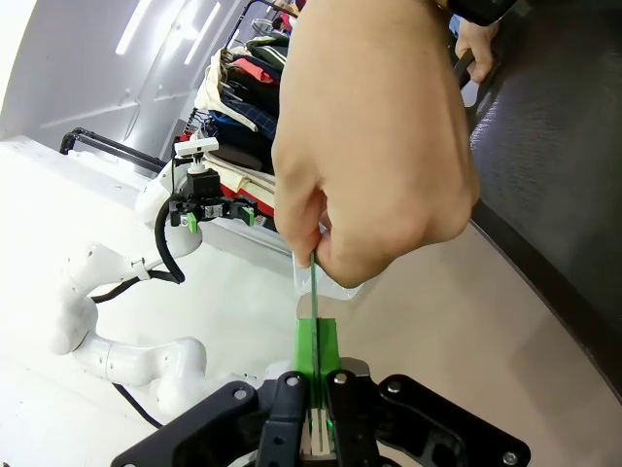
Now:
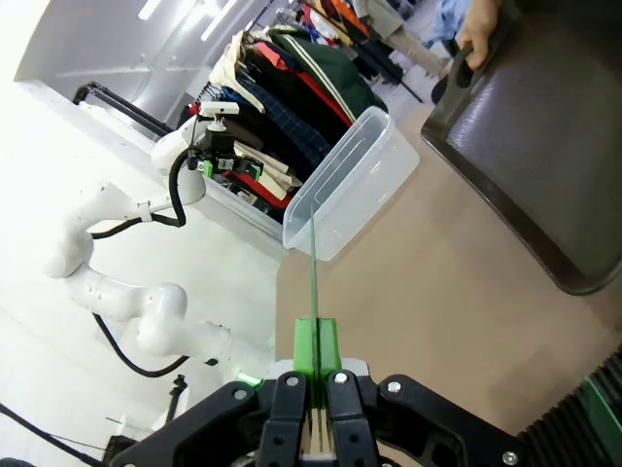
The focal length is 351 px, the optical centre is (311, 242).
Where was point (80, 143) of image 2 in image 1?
[74, 194]
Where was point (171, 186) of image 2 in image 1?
[159, 244]
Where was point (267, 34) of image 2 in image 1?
[246, 48]
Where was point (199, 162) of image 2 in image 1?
[182, 217]
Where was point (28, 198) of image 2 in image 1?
[33, 257]
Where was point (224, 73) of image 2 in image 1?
[208, 97]
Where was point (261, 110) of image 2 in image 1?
[254, 128]
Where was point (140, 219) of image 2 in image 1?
[137, 278]
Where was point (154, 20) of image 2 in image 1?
[131, 53]
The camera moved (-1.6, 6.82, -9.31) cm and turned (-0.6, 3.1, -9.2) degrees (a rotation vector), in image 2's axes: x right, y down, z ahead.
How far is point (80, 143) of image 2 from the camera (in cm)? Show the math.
Match in image 1: (74, 194)
Lens distortion: too large to triangulate
Estimated depth ≈ 159.7 cm
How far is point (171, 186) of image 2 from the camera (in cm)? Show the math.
Match in image 1: (159, 244)
Lens distortion: too large to triangulate
Estimated depth ≈ 69.2 cm
